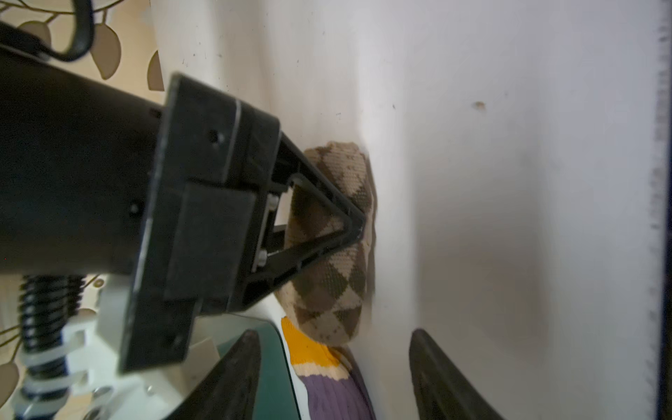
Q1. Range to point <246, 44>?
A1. 238 millimetres

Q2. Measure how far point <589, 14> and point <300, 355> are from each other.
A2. 270 millimetres

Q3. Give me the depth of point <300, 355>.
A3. 227 millimetres

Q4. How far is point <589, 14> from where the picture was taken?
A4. 77 millimetres

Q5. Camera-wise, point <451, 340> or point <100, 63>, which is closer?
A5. point <451, 340>

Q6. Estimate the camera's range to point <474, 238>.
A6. 113 millimetres

